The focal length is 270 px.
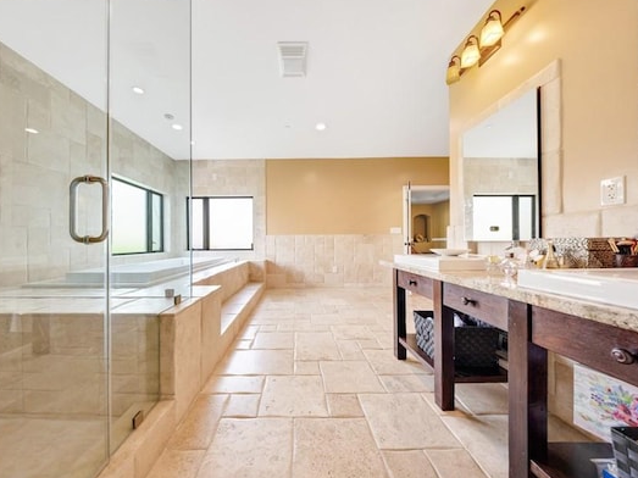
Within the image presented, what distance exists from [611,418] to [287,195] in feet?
15.3

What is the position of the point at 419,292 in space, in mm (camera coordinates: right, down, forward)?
(623, 344, 1794)

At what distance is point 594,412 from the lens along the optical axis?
51.8 inches

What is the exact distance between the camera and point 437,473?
1.09 meters

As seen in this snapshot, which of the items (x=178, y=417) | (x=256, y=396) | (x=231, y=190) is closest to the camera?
(x=178, y=417)

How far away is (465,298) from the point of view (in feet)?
4.20

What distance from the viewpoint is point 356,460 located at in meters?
1.13

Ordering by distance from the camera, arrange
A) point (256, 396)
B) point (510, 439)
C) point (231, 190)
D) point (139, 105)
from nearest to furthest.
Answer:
1. point (510, 439)
2. point (256, 396)
3. point (139, 105)
4. point (231, 190)

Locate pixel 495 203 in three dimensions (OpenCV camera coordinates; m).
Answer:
(1.19, -0.24, 1.98)

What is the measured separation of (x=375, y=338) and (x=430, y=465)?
1.42 m

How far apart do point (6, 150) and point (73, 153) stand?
341 millimetres

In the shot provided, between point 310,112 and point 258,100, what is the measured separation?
0.72 meters

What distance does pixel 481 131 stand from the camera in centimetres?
214

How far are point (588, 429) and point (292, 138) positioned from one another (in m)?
4.26

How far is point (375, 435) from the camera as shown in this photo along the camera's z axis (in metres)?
1.27

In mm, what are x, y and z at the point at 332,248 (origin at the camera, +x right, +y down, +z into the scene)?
(210, 186, 5250)

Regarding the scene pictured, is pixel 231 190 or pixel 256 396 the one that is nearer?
pixel 256 396

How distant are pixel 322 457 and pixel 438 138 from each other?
4.68m

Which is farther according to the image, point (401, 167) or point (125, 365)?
point (401, 167)

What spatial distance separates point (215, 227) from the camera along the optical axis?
17.3 feet

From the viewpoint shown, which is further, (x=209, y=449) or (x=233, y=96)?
(x=233, y=96)

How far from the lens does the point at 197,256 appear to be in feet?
15.9

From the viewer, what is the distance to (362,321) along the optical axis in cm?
309
